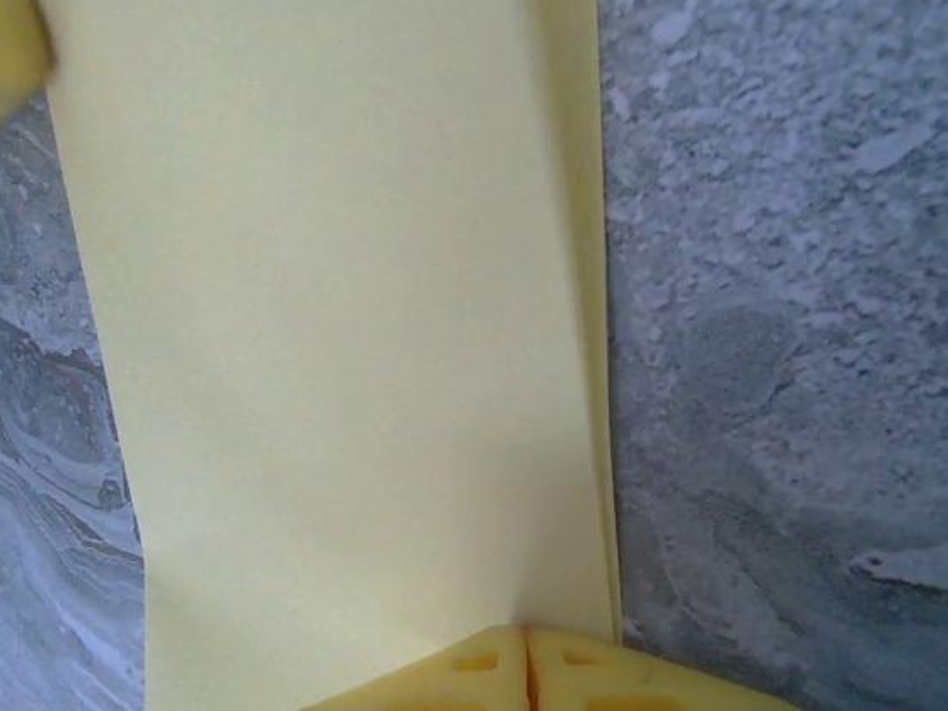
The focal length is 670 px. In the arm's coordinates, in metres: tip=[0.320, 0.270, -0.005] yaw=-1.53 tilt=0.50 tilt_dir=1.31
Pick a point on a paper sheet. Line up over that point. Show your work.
Paper sheet: at (335, 193)
Spot straight below the gripper: (543, 655)
Offset right in the picture: about -0.025 m
Offset up in the picture: about 0.062 m
Picture right, in the arm's axes = (cos(yaw), sin(yaw)) = (cos(-1.53), sin(-1.53)) = (0.041, -0.999)
Picture up, in the arm's axes = (-sin(yaw), cos(yaw)) = (0.999, 0.041)
Move = offset right * picture right + offset up * picture up = -0.025 * (0.041, -0.999) + 0.062 * (0.999, 0.041) = (0.061, 0.028) m
Target = tip + move = (0.320, 0.270) + (0.061, 0.028) = (0.381, 0.298) m
Distance to move = sqrt(0.061^2 + 0.028^2) = 0.067 m
Lined up already (within 0.02 m)? 0.067 >= 0.02, so no
